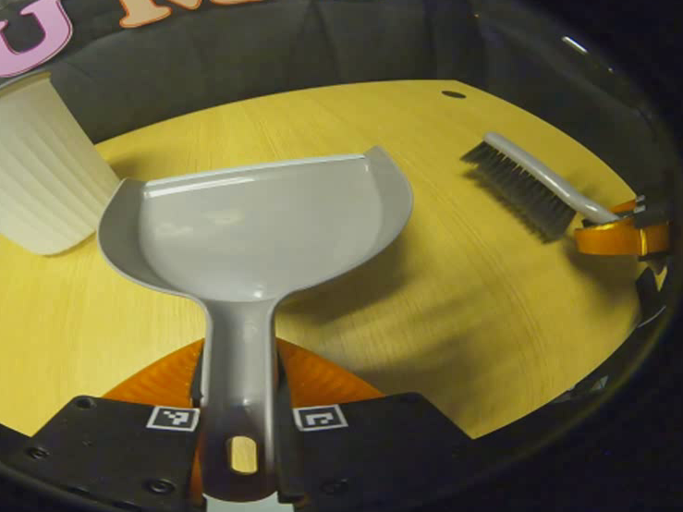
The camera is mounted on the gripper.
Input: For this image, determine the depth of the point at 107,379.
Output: about 6.1 inches
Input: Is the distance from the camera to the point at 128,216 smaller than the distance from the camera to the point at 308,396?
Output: no
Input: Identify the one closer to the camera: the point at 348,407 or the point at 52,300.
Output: the point at 348,407
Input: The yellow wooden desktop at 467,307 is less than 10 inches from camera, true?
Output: yes
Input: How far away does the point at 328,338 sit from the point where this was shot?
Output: about 7.8 inches
